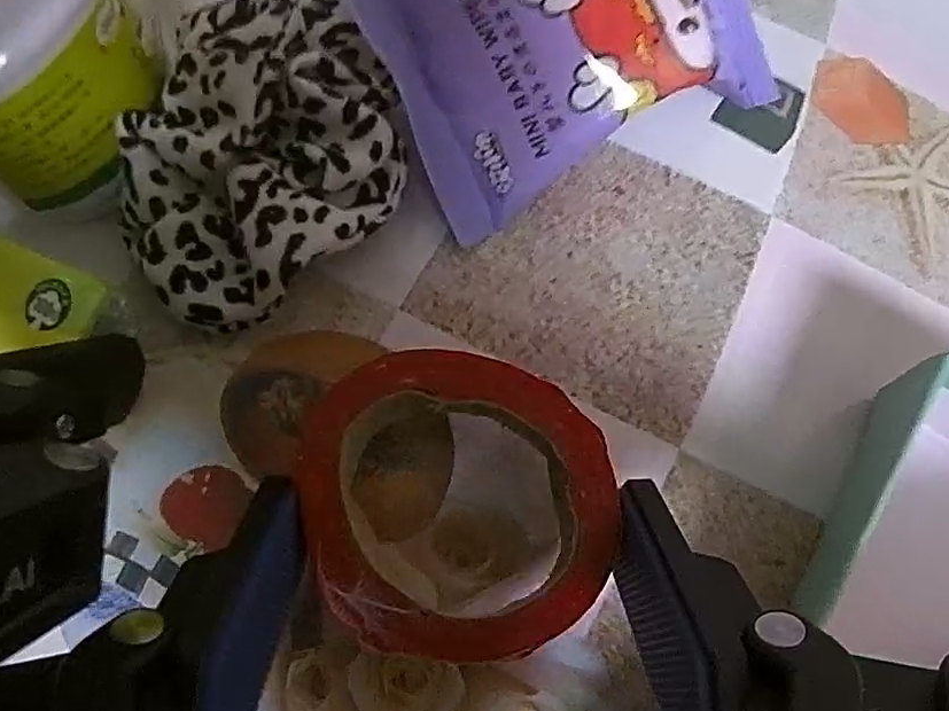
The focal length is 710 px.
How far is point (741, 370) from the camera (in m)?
0.141
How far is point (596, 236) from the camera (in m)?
0.155
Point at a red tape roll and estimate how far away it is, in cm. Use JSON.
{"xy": [459, 380], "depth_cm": 12.0}
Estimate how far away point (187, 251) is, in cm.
14.2
